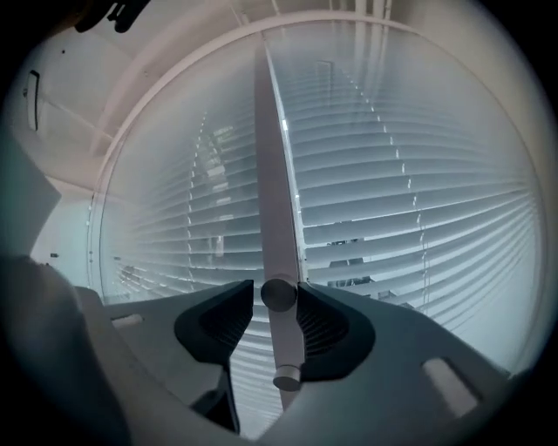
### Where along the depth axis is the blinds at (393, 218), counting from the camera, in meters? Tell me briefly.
It's roughly 0.123 meters from the lens.

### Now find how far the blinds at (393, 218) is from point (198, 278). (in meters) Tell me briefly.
~0.293 meters

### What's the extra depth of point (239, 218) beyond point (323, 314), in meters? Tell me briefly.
By about 0.117 meters.

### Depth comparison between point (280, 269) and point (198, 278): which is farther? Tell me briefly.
Point (198, 278) sits farther back.

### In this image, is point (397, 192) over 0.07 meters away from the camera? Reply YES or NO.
YES

